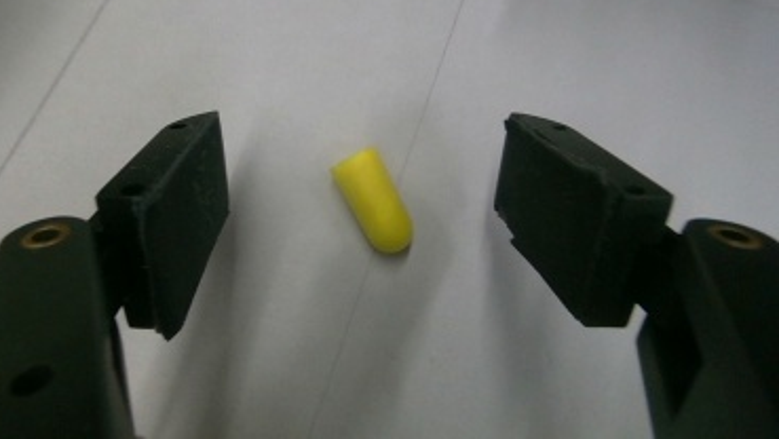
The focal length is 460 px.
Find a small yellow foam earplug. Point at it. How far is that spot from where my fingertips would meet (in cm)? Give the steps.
Where the fingertips would meet: pixel (351, 166), depth ~ 10.8 cm
Small yellow foam earplug: pixel (372, 199), depth ~ 10.5 cm
Forward = object depth - fingertip depth = 10.5 - 10.8 = -0.3 cm
Right of the fingertips ~ 0.5 cm
Down from the fingertips ~ 0.8 cm
Distance = sqrt(forward**2 + right**2 + down**2) = sqrt((-0.3)**2 + 0.5**2 + 0.8**2) = 1.0 cm
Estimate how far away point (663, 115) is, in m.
0.13
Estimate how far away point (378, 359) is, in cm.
10.5
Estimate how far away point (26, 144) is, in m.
0.11
